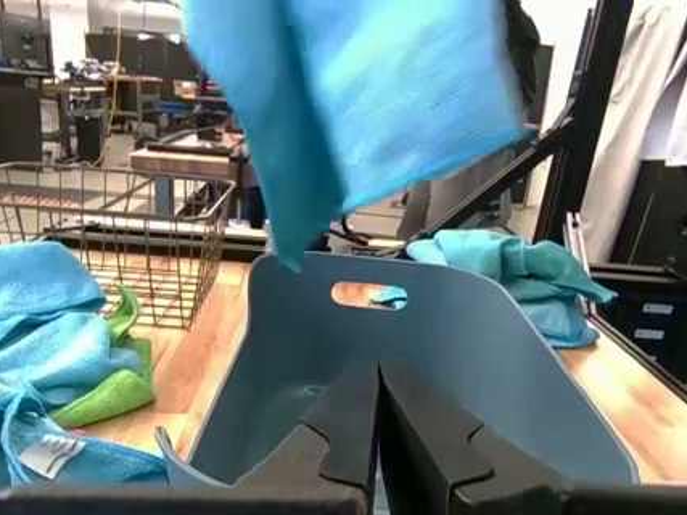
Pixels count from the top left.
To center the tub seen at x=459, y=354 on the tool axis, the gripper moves 9 cm to the right and 13 cm down.
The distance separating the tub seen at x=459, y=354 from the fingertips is 32 cm.
